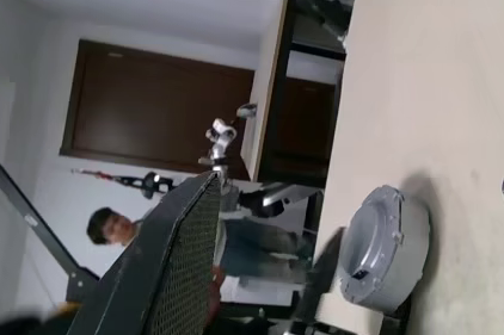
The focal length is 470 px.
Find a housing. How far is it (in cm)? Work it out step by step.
Location: (383, 243)
Opposite edges: (367, 308), (400, 191)
Span in pixels = sqrt((400 - 367)^2 + (308 - 191)^2) = 122 px
Real span ≈ 8.7 cm
Depth = focal length * real span / span in pixels = 470 * 8.7 / 122 = 33.5 cm
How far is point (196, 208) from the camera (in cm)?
8.8
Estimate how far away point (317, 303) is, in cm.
34.2
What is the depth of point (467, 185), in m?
0.307
